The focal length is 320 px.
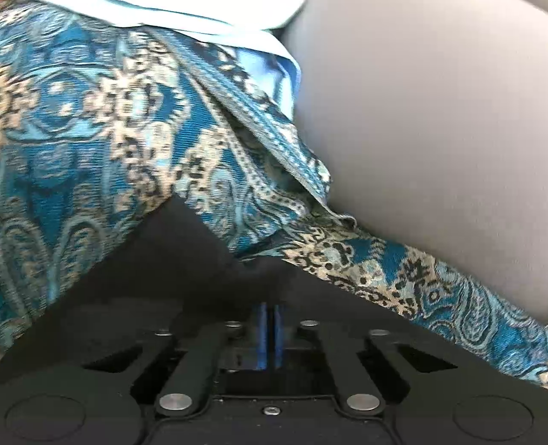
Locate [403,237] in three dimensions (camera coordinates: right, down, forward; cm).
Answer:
(10.0, 1.1, 23.1)

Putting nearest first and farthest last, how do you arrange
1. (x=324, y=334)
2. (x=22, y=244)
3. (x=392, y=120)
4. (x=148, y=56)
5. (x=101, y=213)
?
(x=324, y=334) → (x=22, y=244) → (x=101, y=213) → (x=148, y=56) → (x=392, y=120)

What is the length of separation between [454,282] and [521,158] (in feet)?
0.33

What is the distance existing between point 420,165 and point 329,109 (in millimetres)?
84

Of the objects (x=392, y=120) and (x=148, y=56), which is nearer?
(x=148, y=56)

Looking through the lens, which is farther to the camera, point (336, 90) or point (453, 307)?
point (336, 90)

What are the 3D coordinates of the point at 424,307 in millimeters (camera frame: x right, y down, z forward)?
(105, 59, 198)

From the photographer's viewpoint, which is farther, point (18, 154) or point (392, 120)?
point (392, 120)

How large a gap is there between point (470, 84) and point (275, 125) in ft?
0.46

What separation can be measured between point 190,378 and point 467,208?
205 millimetres

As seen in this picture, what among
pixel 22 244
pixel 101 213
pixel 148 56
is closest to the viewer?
pixel 22 244

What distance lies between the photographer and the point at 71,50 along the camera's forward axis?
0.15 meters

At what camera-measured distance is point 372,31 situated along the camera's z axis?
0.20m

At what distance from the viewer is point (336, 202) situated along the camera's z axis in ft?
0.85

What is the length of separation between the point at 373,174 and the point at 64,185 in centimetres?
20.8

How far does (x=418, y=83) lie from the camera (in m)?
0.19

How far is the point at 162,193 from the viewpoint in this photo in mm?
179

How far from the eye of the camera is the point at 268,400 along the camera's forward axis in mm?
60

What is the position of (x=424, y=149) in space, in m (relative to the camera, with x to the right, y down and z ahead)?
(0.106, -0.052, 0.203)

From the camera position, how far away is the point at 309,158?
223 mm

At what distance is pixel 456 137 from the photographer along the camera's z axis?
187 millimetres

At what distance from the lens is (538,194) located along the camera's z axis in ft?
0.52
